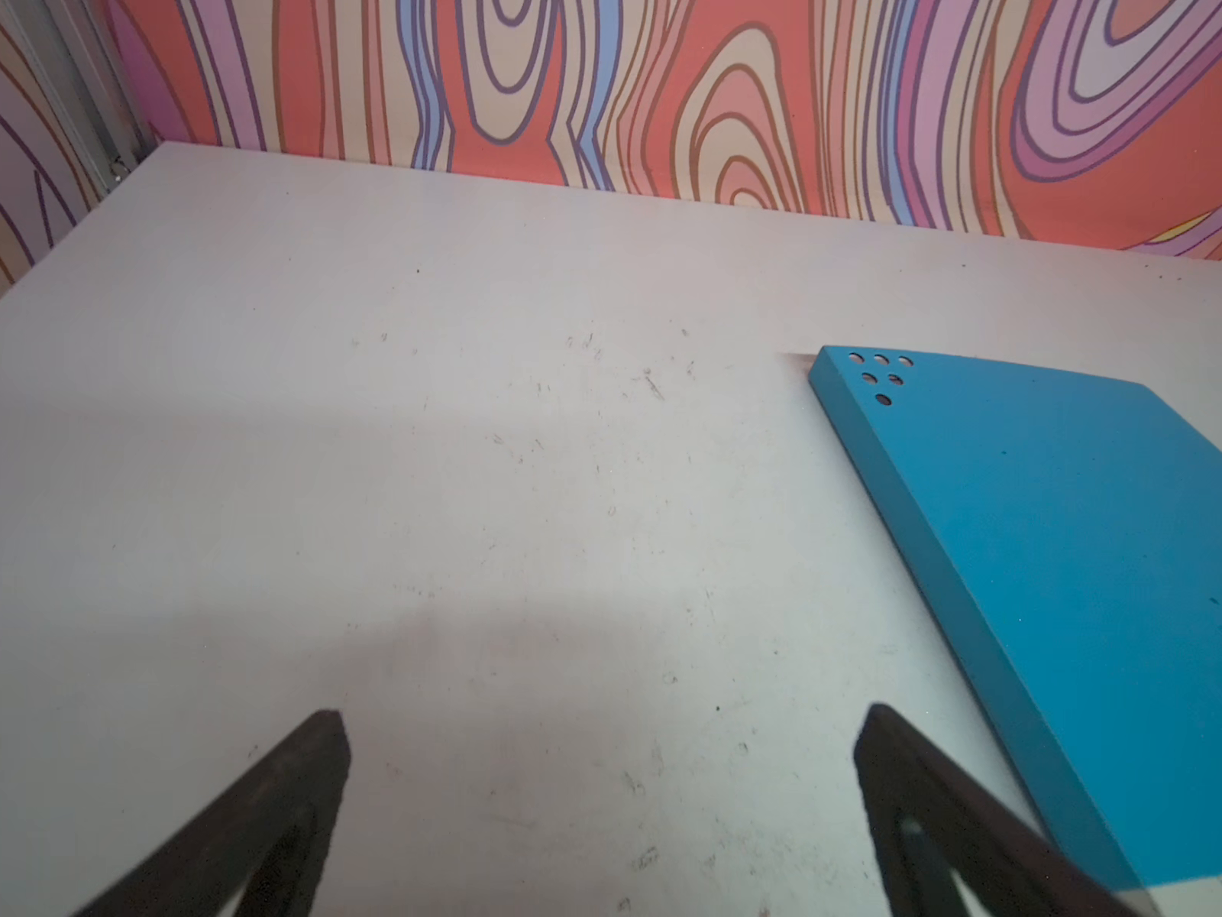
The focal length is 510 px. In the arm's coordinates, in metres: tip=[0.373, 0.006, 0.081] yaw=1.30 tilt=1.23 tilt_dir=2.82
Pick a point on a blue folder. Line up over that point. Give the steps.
Blue folder: at (1115, 571)
Spot straight below the gripper: (549, 826)
Gap right in the picture ≈ 0.226 m
Gap up in the picture ≈ 0.080 m
Picture right, in the arm's axes = (cos(yaw), sin(yaw)) = (cos(1.30), sin(1.30)) = (0.267, 0.964)
Picture up, in the arm's axes = (-sin(yaw), cos(yaw)) = (-0.964, 0.267)
Move = gap right × picture right + gap up × picture up = 0.226 × (0.267, 0.964) + 0.080 × (-0.964, 0.267) = (-0.017, 0.239) m
New position = tip + move = (0.373, 0.006) + (-0.017, 0.239) = (0.356, 0.245) m
Length of the move = √((-0.017)² + 0.239²) = 0.240 m
Lined up before the move (within 0.02 m)? 0.240 ≥ 0.02, so no
